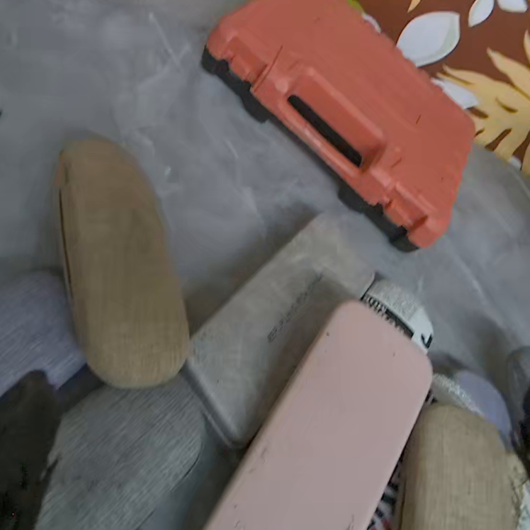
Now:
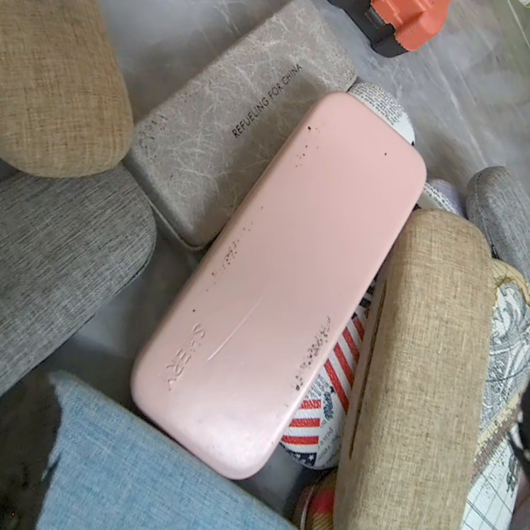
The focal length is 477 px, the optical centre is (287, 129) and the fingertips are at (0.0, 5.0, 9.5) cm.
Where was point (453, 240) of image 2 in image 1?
[463, 435]
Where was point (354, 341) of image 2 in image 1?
out of view
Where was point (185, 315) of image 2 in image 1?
[228, 512]
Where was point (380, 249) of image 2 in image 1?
[394, 448]
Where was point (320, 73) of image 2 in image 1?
[340, 278]
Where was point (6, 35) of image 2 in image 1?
[105, 280]
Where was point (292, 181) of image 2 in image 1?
[312, 388]
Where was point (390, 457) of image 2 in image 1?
out of view
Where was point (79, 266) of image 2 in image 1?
[145, 464]
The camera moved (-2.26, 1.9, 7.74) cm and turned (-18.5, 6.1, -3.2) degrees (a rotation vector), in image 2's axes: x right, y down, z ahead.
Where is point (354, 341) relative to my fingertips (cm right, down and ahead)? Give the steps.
Match in image 1: out of view, so can't triangulate
Depth: about 24.9 cm
Right of the camera: about 3.5 cm
Down from the camera: about 10.3 cm
Offset = (right, down, depth) - fingertips = (3.5, 10.3, 24.9) - (0.0, 5.0, 9.5) = (3.5, 5.3, 15.4) cm
If I closed now, would that point be between the fingertips? no
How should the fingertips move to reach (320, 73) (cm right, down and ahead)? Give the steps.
Match in image 1: (340, 278)
Lens distortion: small, but non-square pixels can throw off triangulation
Depth: about 29.9 cm
Right of the camera: about 2.1 cm
Down from the camera: about -3.3 cm
Offset = (right, down, depth) - fingertips = (2.1, -3.3, 29.9) - (0.0, 5.0, 9.5) = (2.1, -8.3, 20.4) cm
If I closed now, would that point be between the fingertips? no
